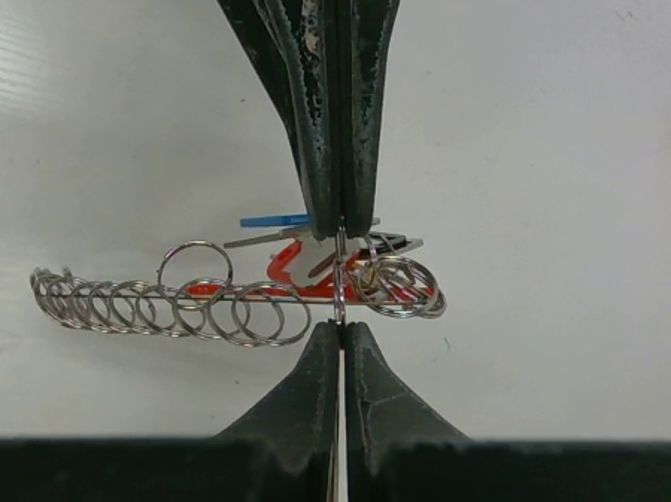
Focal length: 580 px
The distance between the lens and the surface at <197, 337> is 10.5 in.
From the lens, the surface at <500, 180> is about 15.0 in away.
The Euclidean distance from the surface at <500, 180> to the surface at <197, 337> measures 8.8 in.
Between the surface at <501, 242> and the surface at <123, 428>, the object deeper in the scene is the surface at <501, 242>.
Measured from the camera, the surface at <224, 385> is 11.4 in away.
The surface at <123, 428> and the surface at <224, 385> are 2.0 in apart.
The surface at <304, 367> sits 4.3 in from the camera.
